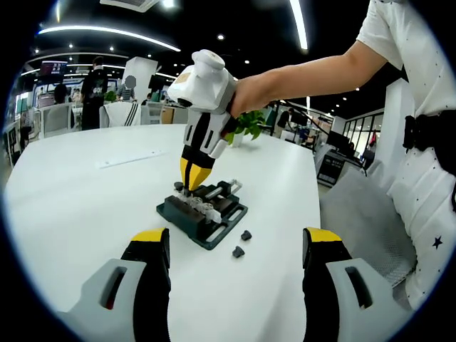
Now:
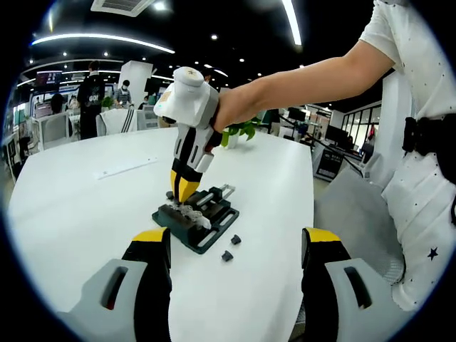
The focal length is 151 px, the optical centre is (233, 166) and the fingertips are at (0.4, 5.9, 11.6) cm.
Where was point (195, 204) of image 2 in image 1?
[204, 196]
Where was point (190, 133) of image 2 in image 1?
[203, 119]
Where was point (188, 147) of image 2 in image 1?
[201, 134]
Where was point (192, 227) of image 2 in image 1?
[201, 220]
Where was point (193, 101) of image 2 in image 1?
[213, 84]
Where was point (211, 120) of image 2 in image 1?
[229, 105]
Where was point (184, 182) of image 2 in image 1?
[197, 168]
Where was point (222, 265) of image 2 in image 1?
[232, 261]
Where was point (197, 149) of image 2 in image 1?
[212, 134]
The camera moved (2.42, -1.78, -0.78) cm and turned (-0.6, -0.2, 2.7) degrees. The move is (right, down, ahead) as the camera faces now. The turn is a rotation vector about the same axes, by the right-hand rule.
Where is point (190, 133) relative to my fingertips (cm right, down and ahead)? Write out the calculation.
Match in image 1: (203, 119)
Lens distortion: too large to triangulate
Depth ≈ 24.0 cm
Right of the camera ≈ -7.1 cm
Down from the camera ≈ -5.4 cm
From the fingertips = (right, down, depth) − fingertips = (-7.1, -5.4, 24.0) − (0.4, 5.9, 11.6) = (-7.5, -11.3, 12.4) cm
Between the fingers? no
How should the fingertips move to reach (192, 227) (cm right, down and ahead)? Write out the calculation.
Match in image 1: (201, 220)
Lens distortion: too large to triangulate
Depth ≈ 22.5 cm
Right of the camera ≈ -6.7 cm
Down from the camera ≈ 10.0 cm
From the fingertips = (right, down, depth) − fingertips = (-6.7, 10.0, 22.5) − (0.4, 5.9, 11.6) = (-7.1, 4.1, 10.9) cm
Between the fingers? no
